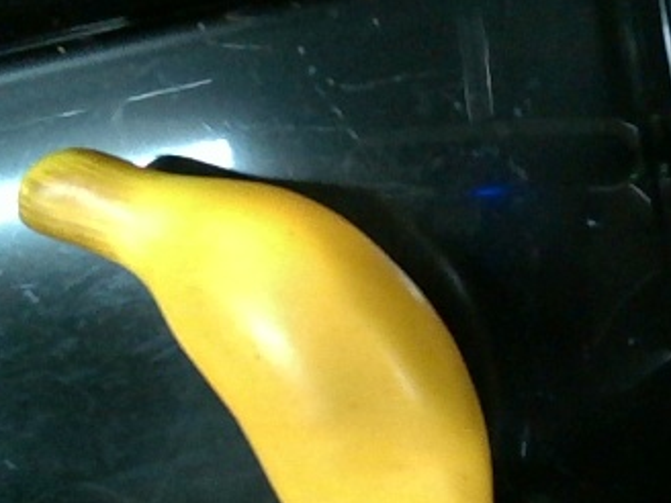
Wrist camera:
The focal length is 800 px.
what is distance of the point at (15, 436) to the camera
18.6 centimeters

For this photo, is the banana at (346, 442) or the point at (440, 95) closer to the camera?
The banana at (346, 442)

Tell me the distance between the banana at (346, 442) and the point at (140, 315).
6.6 centimeters

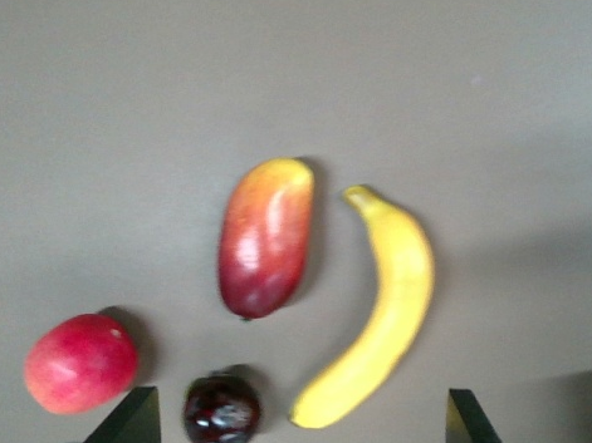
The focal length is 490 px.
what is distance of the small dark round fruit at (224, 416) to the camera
36.5 centimeters

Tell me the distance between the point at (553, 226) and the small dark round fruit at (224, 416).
28.0 centimeters

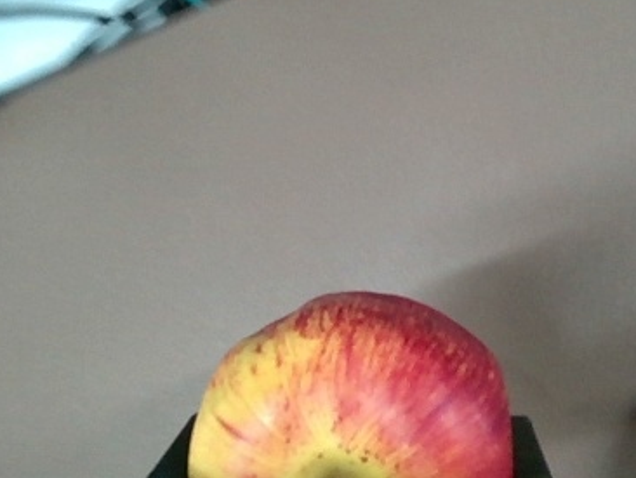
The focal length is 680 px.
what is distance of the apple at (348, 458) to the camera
12.2 centimeters

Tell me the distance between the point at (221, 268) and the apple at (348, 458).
18.4 centimeters

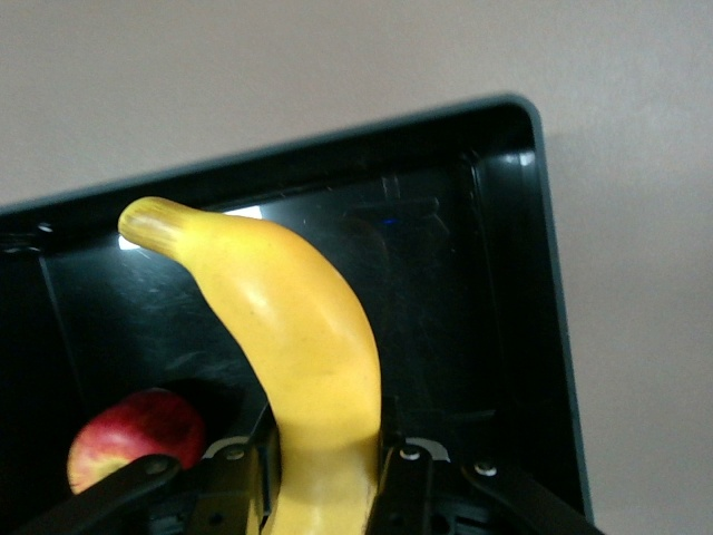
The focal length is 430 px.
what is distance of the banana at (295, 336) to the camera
12.1 centimeters

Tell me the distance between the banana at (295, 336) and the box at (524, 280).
15.6 centimeters

